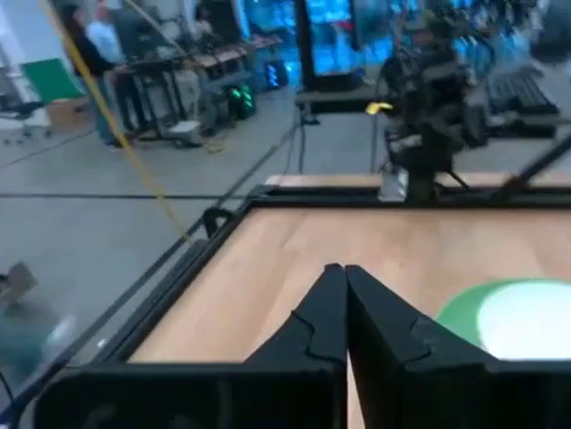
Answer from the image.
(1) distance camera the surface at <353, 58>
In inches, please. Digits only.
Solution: 43.8
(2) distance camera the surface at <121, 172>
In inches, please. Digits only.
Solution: 160.7
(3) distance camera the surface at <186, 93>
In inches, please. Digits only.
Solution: 189.3
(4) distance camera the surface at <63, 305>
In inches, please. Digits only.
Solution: 83.8
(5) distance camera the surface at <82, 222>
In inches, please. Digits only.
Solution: 122.0
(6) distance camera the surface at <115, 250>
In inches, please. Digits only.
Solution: 102.0
